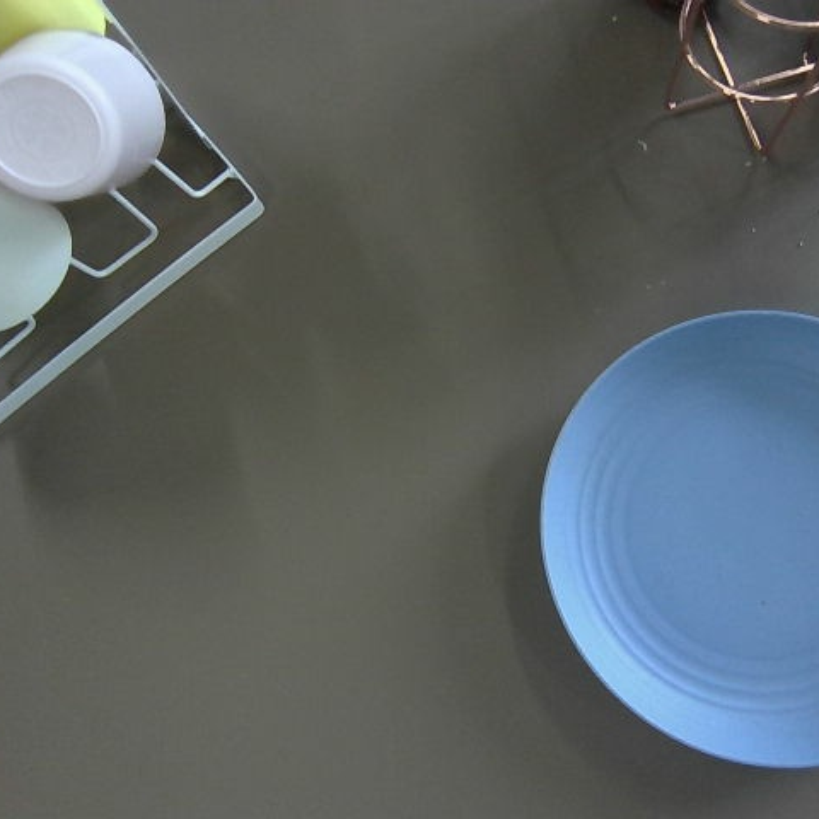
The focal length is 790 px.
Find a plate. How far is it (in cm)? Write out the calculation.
Location: (773, 521)
Opposite edges: (773, 313), (773, 765)
Size in pixels = 765 − 313 = 452 px
Real size ≈ 22.0 cm
Distance from the camera = focal length × real size ÷ size in pixels = 790 × 22.0 ÷ 452 = 38.5 cm
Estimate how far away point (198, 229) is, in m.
0.453
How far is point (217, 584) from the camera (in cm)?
42.0
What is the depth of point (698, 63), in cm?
45.9
